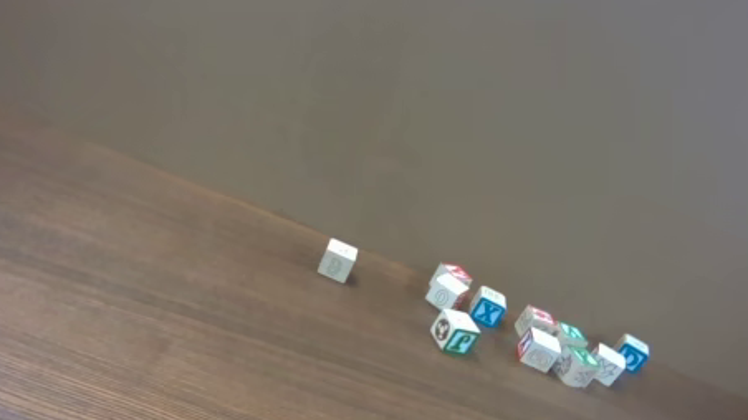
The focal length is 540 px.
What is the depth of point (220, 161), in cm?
60.1
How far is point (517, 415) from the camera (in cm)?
46.2
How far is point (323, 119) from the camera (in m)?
0.571
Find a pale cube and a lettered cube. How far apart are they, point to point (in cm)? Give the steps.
Pale cube: pixel (490, 300), depth ≈ 57.3 cm
Lettered cube: pixel (538, 346), depth ≈ 53.6 cm
Difference across the image ≈ 5.8 cm
Depth difference = 57.3 - 53.6 = 3.7 cm
Distance = √(difference across the image² + depth difference²) = √(5.8² + 3.7²) = 6.9 cm
